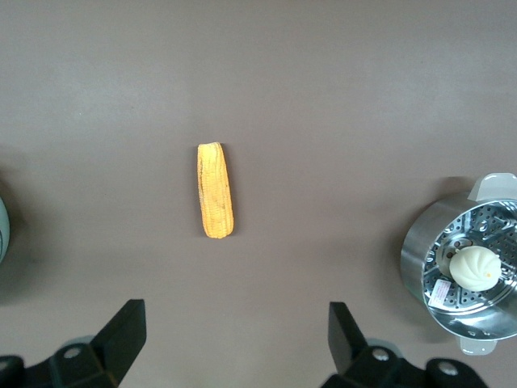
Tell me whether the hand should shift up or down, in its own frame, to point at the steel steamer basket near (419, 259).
Down.
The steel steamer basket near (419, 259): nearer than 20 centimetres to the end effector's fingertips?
No.
